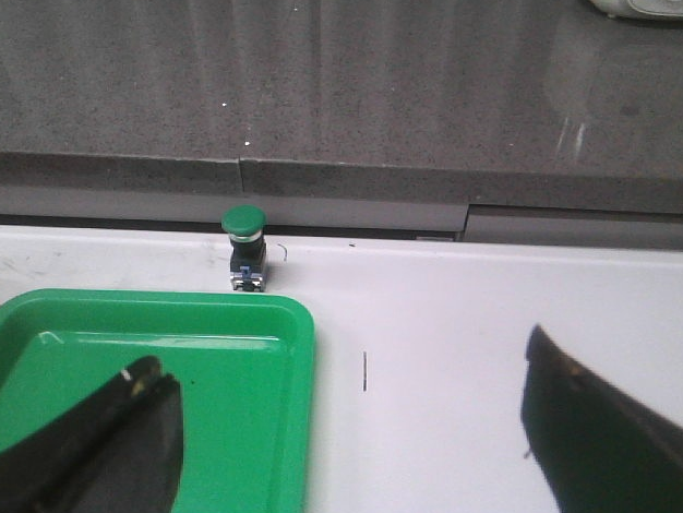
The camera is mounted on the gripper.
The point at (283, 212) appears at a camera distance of 55.6 cm.
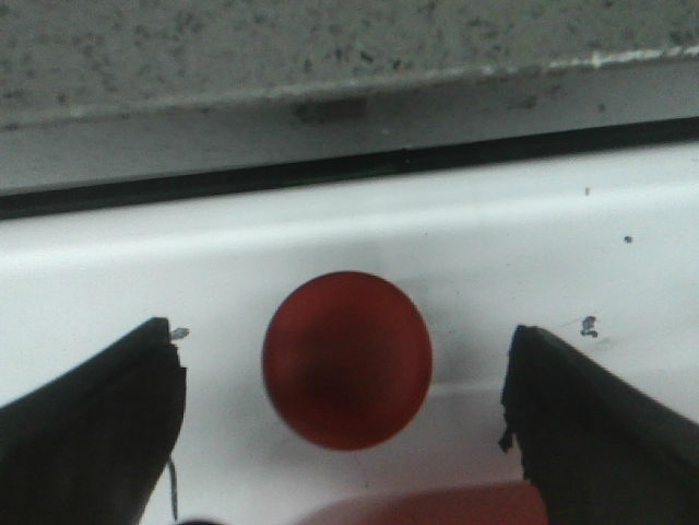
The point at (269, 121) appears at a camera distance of 12.6 cm.
